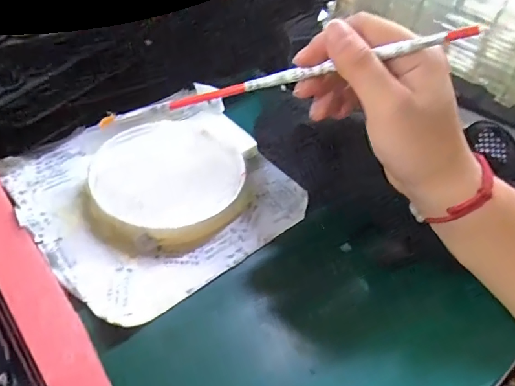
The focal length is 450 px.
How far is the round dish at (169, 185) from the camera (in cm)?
35.7
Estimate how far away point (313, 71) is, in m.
0.269
